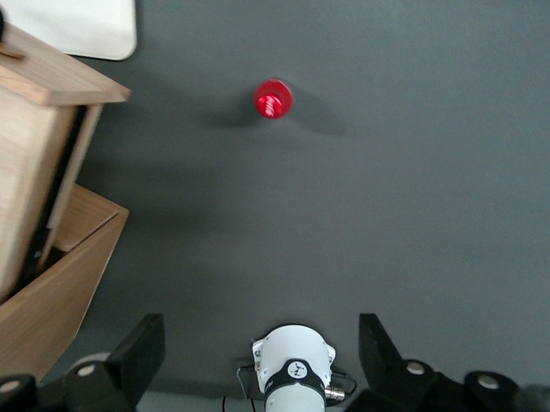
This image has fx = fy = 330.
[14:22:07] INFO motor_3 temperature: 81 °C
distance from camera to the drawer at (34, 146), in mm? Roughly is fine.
Roughly 303 mm.
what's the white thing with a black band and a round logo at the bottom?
part of a robot arm
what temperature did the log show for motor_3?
the log showed motor_3 at 81 °c.
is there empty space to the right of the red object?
yes, the grey surface there is clear.
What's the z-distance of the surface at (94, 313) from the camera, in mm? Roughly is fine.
Roughly 722 mm.
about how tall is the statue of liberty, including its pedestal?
about 93 metres
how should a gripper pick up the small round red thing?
gently, gripping around its sides
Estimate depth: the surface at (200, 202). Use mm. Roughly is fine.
Roughly 622 mm.
